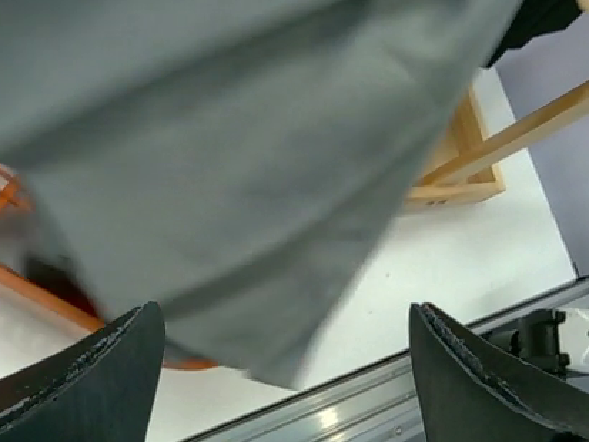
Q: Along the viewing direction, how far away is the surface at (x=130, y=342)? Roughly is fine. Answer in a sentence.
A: The depth is 12 centimetres.
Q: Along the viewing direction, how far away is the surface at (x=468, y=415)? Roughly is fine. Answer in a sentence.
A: The depth is 9 centimetres.
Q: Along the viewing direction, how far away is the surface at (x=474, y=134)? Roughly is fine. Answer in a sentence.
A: The depth is 81 centimetres.
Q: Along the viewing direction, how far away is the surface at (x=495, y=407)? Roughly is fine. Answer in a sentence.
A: The depth is 8 centimetres.
